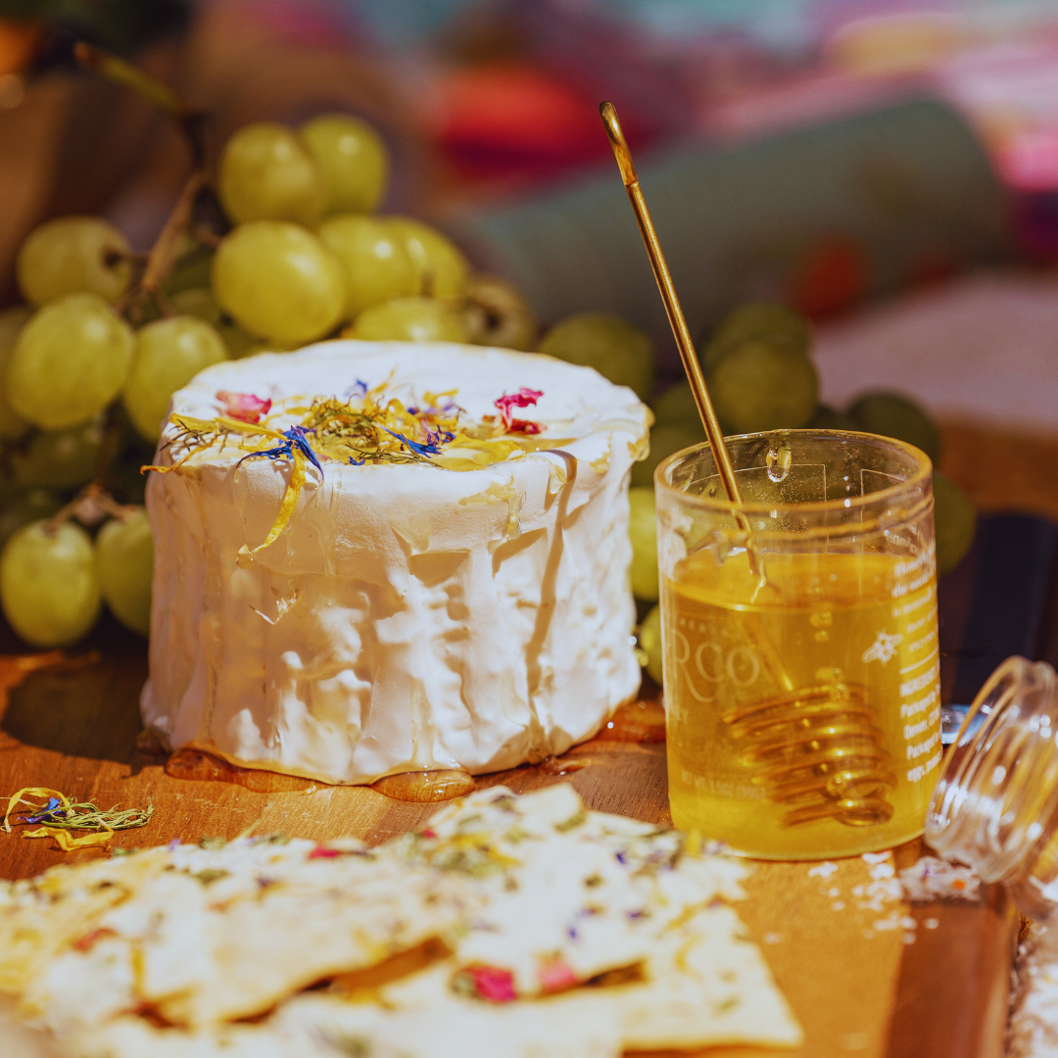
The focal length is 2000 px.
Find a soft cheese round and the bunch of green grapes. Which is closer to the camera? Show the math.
Soft cheese round: pixel (396, 574), depth ≈ 38.2 cm
Bunch of green grapes: pixel (333, 251), depth ≈ 46.8 cm
Compare the depths: 38.2 < 46.8
Closer to the camera: soft cheese round
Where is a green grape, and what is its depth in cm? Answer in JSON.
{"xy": [69, 361], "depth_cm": 43.3}
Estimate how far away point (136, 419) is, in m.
0.45
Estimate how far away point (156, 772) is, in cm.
40.6
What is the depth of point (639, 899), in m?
0.34
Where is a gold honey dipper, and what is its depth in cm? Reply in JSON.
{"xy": [790, 722], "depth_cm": 35.7}
